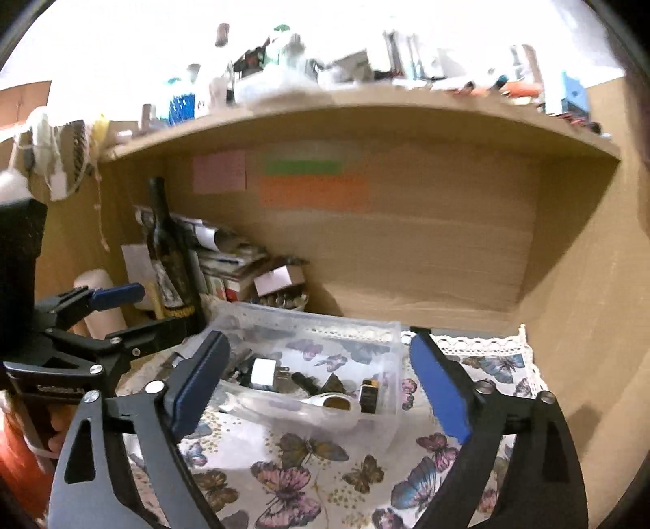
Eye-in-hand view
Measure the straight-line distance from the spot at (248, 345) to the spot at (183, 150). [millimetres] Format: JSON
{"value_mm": 375}
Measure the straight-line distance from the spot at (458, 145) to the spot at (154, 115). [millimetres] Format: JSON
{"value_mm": 536}
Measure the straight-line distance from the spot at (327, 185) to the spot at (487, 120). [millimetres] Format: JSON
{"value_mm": 303}
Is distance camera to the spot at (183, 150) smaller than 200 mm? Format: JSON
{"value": false}
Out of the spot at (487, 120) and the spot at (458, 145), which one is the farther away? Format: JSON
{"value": "spot at (458, 145)"}
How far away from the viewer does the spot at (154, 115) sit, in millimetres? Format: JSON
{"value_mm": 325}
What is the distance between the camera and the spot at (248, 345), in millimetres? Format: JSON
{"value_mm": 399}
